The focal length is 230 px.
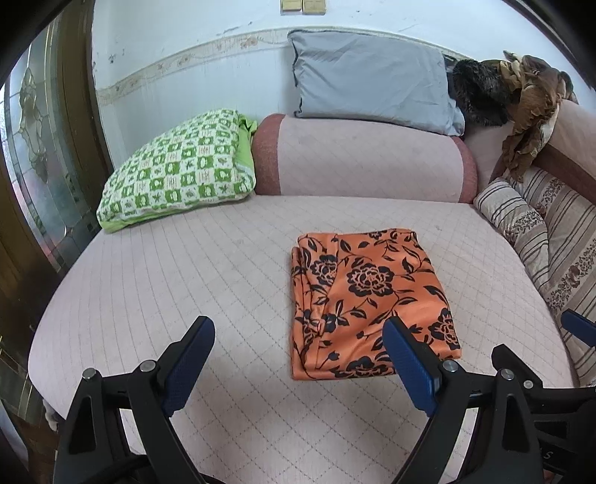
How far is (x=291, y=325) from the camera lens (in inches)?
13.32

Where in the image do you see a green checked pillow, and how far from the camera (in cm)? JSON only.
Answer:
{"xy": [175, 171], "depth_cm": 53.0}

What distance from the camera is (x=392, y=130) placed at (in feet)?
2.025

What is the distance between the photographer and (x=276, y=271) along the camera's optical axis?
0.428 m

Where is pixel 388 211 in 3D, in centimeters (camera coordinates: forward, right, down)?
(58.7, 25.5, -11.8)

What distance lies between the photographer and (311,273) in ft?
1.154

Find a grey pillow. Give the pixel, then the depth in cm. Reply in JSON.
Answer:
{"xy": [373, 78], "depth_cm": 57.5}

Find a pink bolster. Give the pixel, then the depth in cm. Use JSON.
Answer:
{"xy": [365, 156], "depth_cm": 62.2}

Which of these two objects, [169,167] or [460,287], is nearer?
[460,287]

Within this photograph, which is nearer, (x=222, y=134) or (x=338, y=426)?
(x=338, y=426)

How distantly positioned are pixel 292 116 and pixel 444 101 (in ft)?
1.935

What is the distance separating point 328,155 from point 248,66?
53.6 cm

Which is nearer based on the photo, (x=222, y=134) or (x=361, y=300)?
(x=361, y=300)

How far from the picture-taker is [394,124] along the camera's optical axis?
636mm

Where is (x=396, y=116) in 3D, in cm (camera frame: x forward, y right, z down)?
(61.8, 33.9, -46.4)

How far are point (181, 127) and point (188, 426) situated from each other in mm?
792

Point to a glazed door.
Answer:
[34,142]

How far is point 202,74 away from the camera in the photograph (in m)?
0.677

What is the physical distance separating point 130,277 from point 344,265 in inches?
17.95

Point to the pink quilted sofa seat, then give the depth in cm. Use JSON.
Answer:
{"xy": [186, 283], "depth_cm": 40.7}

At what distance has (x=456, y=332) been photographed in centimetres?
29.9

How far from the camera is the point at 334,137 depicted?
24.60 inches
